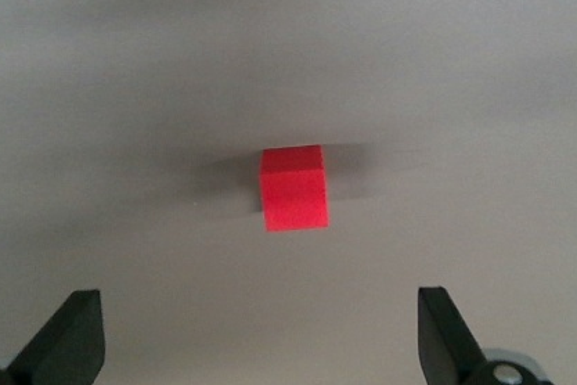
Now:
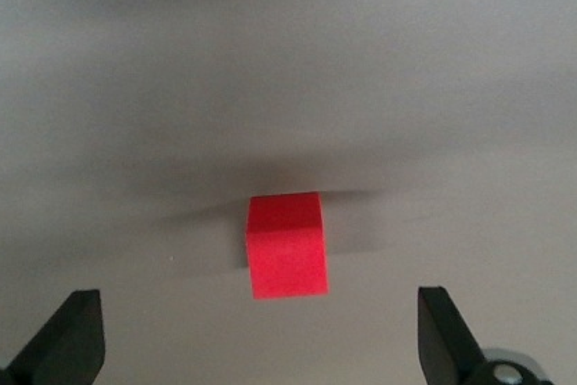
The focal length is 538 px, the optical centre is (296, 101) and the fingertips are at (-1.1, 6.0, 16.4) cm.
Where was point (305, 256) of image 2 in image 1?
[310, 195]
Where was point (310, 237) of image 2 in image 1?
[315, 179]
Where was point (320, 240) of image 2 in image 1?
[322, 180]
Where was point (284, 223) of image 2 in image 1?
[292, 167]
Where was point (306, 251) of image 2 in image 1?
[311, 190]
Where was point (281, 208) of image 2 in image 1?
[290, 158]
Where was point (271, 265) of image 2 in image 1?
[282, 202]
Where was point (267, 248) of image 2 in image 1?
[278, 188]
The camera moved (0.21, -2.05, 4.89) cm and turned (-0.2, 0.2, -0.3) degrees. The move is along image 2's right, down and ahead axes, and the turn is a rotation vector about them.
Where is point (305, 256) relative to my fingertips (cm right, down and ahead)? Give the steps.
Same point in image 1: (310, 195)
Lens distortion: small
Corrected for the turn = (310, 195) rotated by (0.2, -0.2, 0.3) degrees = (308, 193)
Shift in y = 193 − 256 = -63 px
Pixels from centre = 193 − 101 = 92 px
Depth = (focal length × move down − pixels from centre × move ahead) ÷ shift = (538 × (-2.05) − 92 × 4.89) ÷ (-63) = (-1102.9 − 449.88) ÷ (-63) = -1552.78 ÷ (-63) = 24.6 cm
Right of the camera = (x − centre x) × depth ÷ focal length = (305 − 296) × 24.6 ÷ 538 = 0.4 cm
Down from the camera = (y − centre y) × depth ÷ focal length = (256 − 101) × 24.6 ÷ 538 = 7.1 cm
From the fingertips = (right, down, depth) − fingertips = (0.4, 7.1, 24.6) − (-1.1, 6.0, 16.4) = (1.5, 1.1, 8.2) cm
Is that point where the fingertips would close? no
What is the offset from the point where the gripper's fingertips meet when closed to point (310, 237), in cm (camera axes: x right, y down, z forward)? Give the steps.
Same point in image 1: (315, 179)
Lens distortion: small
Corrected for the turn = (315, 179) rotated by (0.2, -0.2, 0.3) degrees = (313, 177)
Shift in y = 177 − 237 = -60 px
Pixels from centre = 177 − 101 = 76 px
Depth = (focal length × move down − pixels from centre × move ahead) ÷ shift = (538 × (-2.05) − 76 × 4.89) ÷ (-60) = (-1102.9 − 371.64) ÷ (-60) = -1474.54 ÷ (-60) = 24.6 cm
Right of the camera = (x − centre x) × depth ÷ focal length = (310 − 296) × 24.6 ÷ 538 = 0.6 cm
Down from the camera = (y − centre y) × depth ÷ focal length = (237 − 101) × 24.6 ÷ 538 = 6.2 cm
From the fingertips = (right, down, depth) − fingertips = (0.6, 6.2, 24.6) − (-1.1, 6.0, 16.4) = (1.7, 0.2, 8.2) cm
Is that point where the fingertips would close? no
